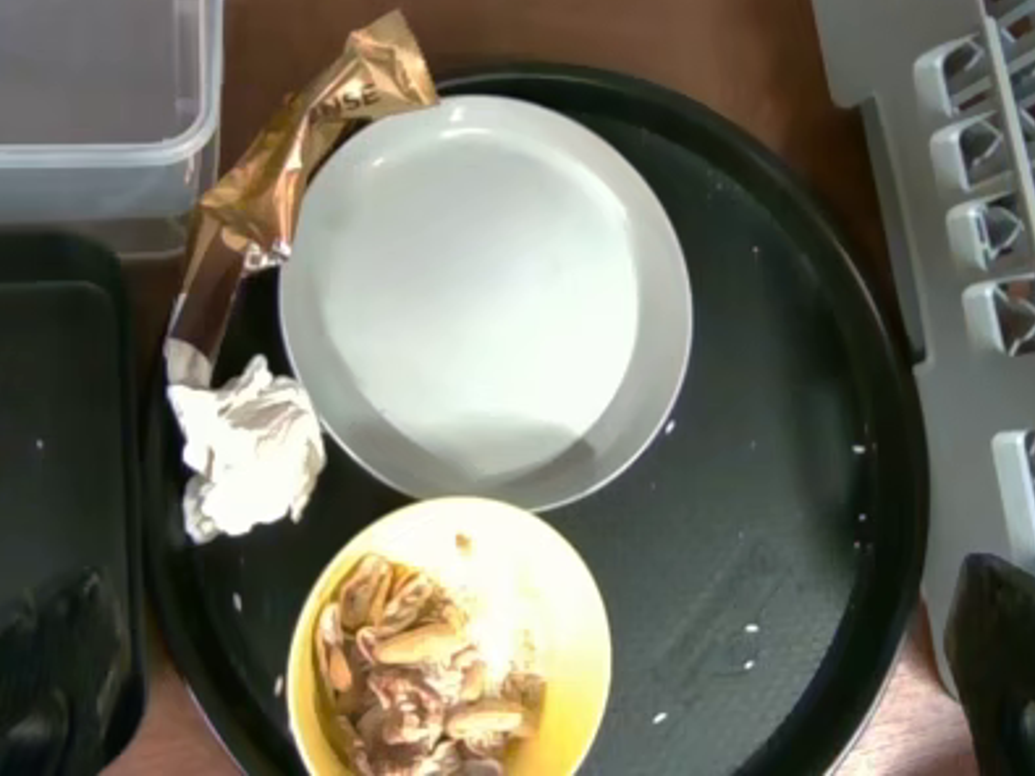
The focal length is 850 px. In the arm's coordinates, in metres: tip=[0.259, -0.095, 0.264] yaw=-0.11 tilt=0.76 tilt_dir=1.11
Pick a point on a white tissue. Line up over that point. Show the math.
White tissue: at (244, 420)
Going straight down, the gripper lands at: (337, 546)
Offset right in the picture ~ -0.037 m
Offset up in the picture ~ 0.045 m
Picture right, in the arm's axes = (cos(yaw), sin(yaw)) = (cos(-0.11), sin(-0.11)) = (0.994, -0.110)
Picture up, in the arm's axes = (-sin(yaw), cos(yaw)) = (0.110, 0.994)
Move = offset right * picture right + offset up * picture up = -0.037 * (0.994, -0.110) + 0.045 * (0.110, 0.994) = (-0.032, 0.049) m
Goal = tip + move = (0.259, -0.095) + (-0.032, 0.049) = (0.227, -0.046) m
Length of the move = sqrt((-0.032)**2 + 0.049**2) = 0.059 m
Lined up to begin with (within 0.02 m)? 0.059 >= 0.02, so no
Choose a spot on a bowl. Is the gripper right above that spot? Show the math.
Bowl: at (454, 536)
Going straight down, the gripper lands at: (337, 546)
Offset right in the picture ~ 0.045 m
Offset up in the picture ~ 0.004 m
Picture right, in the arm's axes = (cos(yaw), sin(yaw)) = (cos(-0.11), sin(-0.11)) = (0.994, -0.110)
Picture up, in the arm's axes = (-sin(yaw), cos(yaw)) = (0.110, 0.994)
Move = offset right * picture right + offset up * picture up = 0.045 * (0.994, -0.110) + 0.004 * (0.110, 0.994) = (0.045, -0.001) m
Goal = tip + move = (0.259, -0.095) + (0.045, -0.001) = (0.304, -0.096) m
Length of the move = sqrt(0.045**2 + (-0.001)**2) = 0.045 m
Lined up (within 0.02 m)? 0.045 >= 0.02, so no
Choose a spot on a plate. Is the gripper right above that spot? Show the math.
Plate: at (483, 302)
Going straight down, the gripper lands at: (337, 546)
Offset right in the picture ~ 0.062 m
Offset up in the picture ~ 0.107 m
Picture right, in the arm's axes = (cos(yaw), sin(yaw)) = (cos(-0.11), sin(-0.11)) = (0.994, -0.110)
Picture up, in the arm's axes = (-sin(yaw), cos(yaw)) = (0.110, 0.994)
Move = offset right * picture right + offset up * picture up = 0.062 * (0.994, -0.110) + 0.107 * (0.110, 0.994) = (0.073, 0.100) m
Goal = tip + move = (0.259, -0.095) + (0.073, 0.100) = (0.332, 0.005) m
Length of the move = sqrt(0.073**2 + 0.100**2) = 0.124 m
Lined up (within 0.02 m)? 0.124 >= 0.02, so no
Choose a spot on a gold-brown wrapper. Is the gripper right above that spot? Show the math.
Gold-brown wrapper: at (373, 85)
Going straight down, the gripper lands at: (337, 546)
Offset right in the picture ~ 0.001 m
Offset up in the picture ~ 0.181 m
Picture right, in the arm's axes = (cos(yaw), sin(yaw)) = (cos(-0.11), sin(-0.11)) = (0.994, -0.110)
Picture up, in the arm's axes = (-sin(yaw), cos(yaw)) = (0.110, 0.994)
Move = offset right * picture right + offset up * picture up = 0.001 * (0.994, -0.110) + 0.181 * (0.110, 0.994) = (0.021, 0.180) m
Goal = tip + move = (0.259, -0.095) + (0.021, 0.180) = (0.280, 0.085) m
Length of the move = sqrt(0.021**2 + 0.180**2) = 0.181 m
Lined up (within 0.02 m)? 0.181 >= 0.02, so no
